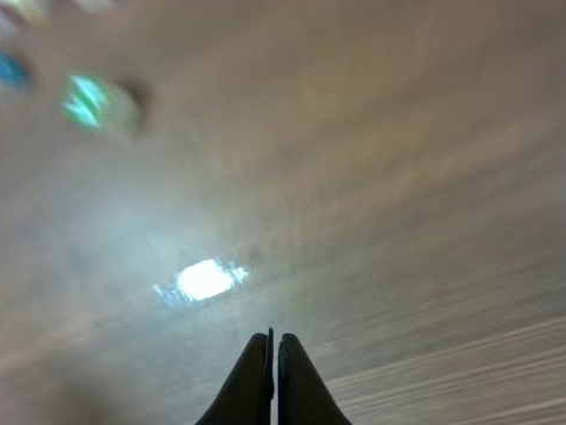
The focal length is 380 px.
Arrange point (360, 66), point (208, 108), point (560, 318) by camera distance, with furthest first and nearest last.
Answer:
point (208, 108) > point (360, 66) > point (560, 318)

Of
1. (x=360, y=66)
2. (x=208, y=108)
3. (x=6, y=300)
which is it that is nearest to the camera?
(x=360, y=66)

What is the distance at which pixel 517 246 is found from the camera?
190mm

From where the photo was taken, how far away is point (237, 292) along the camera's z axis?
24.0 cm

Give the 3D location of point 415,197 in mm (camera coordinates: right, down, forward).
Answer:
(71, -8, 206)

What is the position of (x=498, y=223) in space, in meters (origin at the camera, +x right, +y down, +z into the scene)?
(0.108, 0.006, 0.193)

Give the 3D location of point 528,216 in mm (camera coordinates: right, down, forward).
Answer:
(120, 2, 188)

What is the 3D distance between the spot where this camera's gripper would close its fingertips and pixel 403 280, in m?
0.130

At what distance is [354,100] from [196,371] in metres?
0.195

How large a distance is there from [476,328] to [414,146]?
99mm

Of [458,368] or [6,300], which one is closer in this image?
[458,368]

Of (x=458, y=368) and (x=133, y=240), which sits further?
(x=133, y=240)

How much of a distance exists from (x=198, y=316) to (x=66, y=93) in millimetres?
207

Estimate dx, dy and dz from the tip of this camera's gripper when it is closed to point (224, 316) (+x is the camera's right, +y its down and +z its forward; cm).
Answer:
(-3.5, 3.2, 14.7)

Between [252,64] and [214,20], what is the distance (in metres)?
0.045

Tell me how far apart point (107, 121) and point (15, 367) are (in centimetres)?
21.7

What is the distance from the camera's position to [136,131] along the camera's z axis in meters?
0.273

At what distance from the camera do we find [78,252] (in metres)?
0.287

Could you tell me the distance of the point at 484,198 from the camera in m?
0.196

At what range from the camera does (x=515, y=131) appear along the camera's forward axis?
192mm

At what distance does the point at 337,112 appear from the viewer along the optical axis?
223 millimetres

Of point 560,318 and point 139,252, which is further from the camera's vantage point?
point 139,252

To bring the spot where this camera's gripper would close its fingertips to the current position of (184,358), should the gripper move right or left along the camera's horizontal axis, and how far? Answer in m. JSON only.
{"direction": "left", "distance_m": 0.063}

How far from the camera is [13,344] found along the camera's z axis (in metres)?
0.307

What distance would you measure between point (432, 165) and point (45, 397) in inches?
12.83

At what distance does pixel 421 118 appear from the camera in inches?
8.17

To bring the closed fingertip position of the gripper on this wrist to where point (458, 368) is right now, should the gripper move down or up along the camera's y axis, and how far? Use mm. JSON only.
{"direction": "down", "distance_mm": 45}
